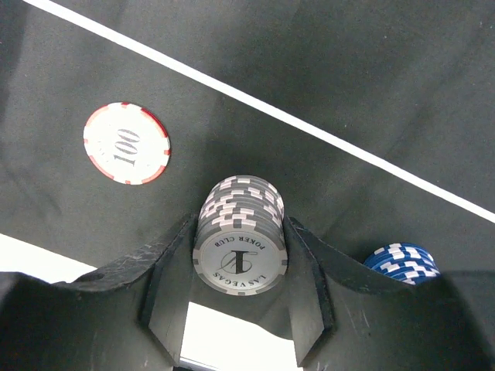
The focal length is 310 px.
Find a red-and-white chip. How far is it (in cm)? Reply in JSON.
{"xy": [126, 141], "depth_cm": 14.0}
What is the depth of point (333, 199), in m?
0.153
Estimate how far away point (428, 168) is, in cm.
14.2
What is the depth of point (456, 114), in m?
0.130
